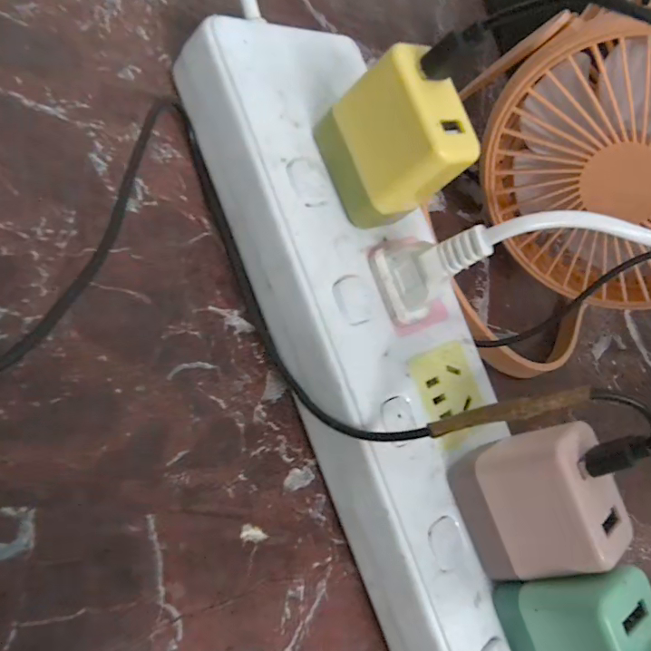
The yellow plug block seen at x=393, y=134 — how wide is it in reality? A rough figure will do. Just about 5 centimetres.
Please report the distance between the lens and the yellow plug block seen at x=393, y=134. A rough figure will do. The yellow plug block seen at x=393, y=134 sits about 20 centimetres away.
